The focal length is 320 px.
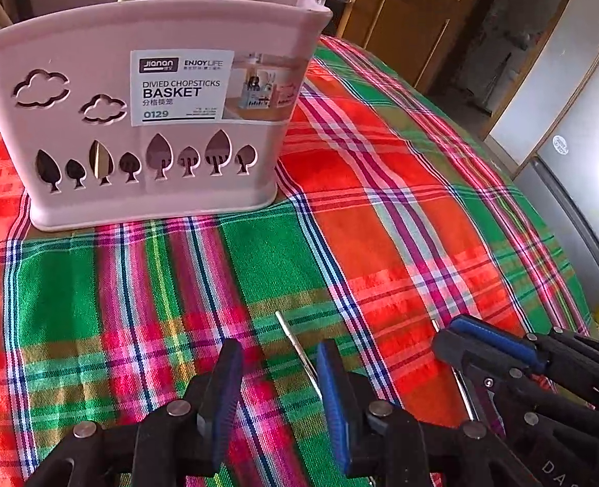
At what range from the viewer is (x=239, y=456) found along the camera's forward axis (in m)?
0.097

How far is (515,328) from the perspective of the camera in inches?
6.98

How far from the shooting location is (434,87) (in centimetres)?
254.3

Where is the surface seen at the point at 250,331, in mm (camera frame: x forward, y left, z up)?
(130, 21, -37)

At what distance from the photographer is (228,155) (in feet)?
0.474

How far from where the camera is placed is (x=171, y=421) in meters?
0.066

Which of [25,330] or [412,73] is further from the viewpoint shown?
[412,73]

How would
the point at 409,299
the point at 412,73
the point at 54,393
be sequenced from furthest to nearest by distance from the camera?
the point at 412,73 → the point at 409,299 → the point at 54,393

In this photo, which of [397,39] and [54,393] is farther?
[397,39]

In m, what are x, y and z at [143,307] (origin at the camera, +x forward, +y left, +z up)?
(0.121, 0.067, -0.027)

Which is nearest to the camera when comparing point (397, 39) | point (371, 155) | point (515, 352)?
point (515, 352)

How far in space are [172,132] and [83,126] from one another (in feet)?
0.128

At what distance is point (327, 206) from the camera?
0.187m

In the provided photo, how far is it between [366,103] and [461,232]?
0.572ft

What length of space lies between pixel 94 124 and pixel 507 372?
207 mm

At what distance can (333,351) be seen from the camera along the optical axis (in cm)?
10.7

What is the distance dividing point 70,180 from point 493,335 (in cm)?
22.1

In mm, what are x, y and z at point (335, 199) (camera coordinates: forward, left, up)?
(192, -22, 27)

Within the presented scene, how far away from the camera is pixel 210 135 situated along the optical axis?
13.0cm

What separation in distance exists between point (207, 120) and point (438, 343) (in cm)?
15.1

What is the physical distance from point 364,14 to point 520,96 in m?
1.873

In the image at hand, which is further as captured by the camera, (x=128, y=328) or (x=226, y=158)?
(x=226, y=158)

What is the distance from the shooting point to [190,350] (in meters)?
0.117
